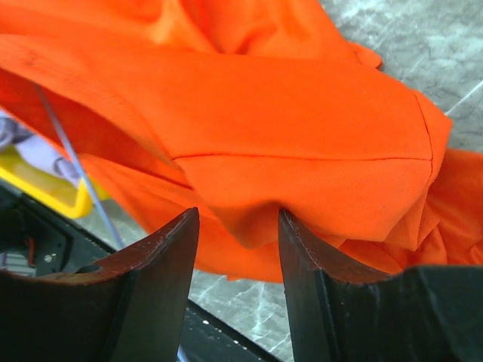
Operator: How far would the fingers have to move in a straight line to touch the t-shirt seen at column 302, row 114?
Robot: 64 millimetres
